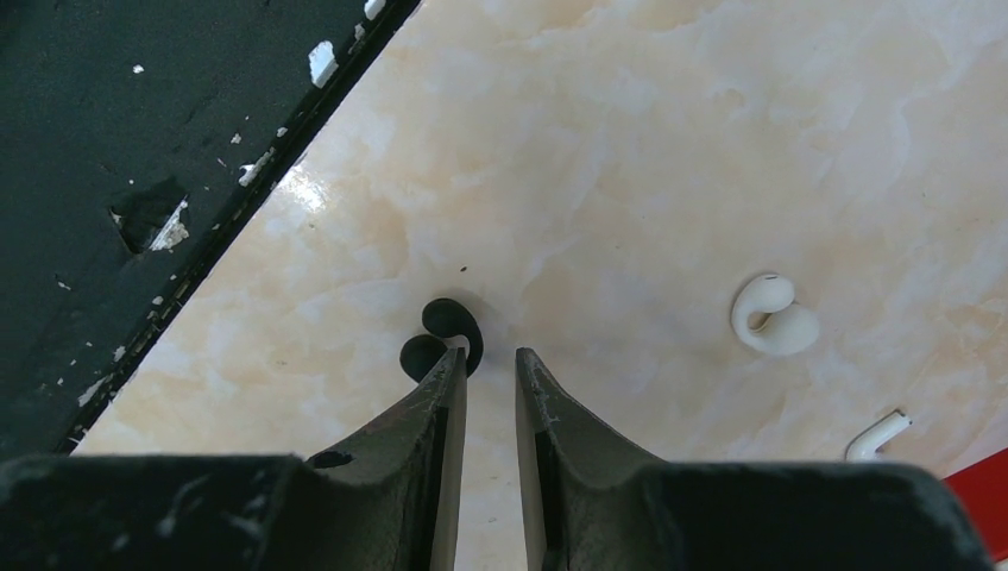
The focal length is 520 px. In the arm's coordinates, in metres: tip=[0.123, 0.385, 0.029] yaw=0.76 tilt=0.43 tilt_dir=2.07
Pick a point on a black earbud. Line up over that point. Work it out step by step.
Black earbud: at (449, 321)
Where the gripper would land: (485, 332)
Offset right in the image ≈ -0.011 m
Offset up in the image ≈ 0.005 m
Image right, in the arm's axes = (cos(yaw), sin(yaw)) = (cos(0.76), sin(0.76)) = (0.725, 0.689)
Image up, in the arm's axes = (-sin(yaw), cos(yaw)) = (-0.689, 0.725)
Move = offset right × image right + offset up × image up = -0.011 × (0.725, 0.689) + 0.005 × (-0.689, 0.725) = (-0.011, -0.004) m
New position = tip + move = (0.123, 0.385) + (-0.011, -0.004) = (0.112, 0.381) m
Length of the move = √((-0.011)² + (-0.004)²) = 0.012 m
Lined up before the move (within 0.02 m)? 0.012 < 0.02, so yes
